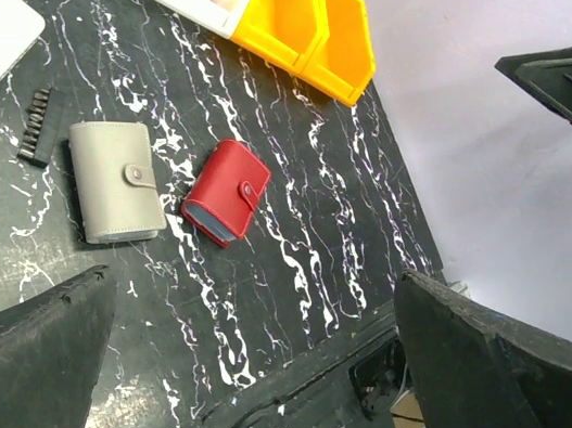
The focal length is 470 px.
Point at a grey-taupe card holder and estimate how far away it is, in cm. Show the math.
Position in the image: (111, 145)
Endpoints: (107, 122), (127, 241)
Apparent size = √((127 - 107)² + (241 - 122)²) = 121 px
Physical size ≈ 10.8 cm
Distance = focal length · physical size / apparent size = 470 · 10.8 / 121 = 42.0 cm
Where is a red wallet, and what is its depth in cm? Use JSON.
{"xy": [219, 205], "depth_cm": 48.3}
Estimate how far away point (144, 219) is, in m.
0.419
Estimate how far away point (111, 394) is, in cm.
38.9
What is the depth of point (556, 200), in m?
0.724
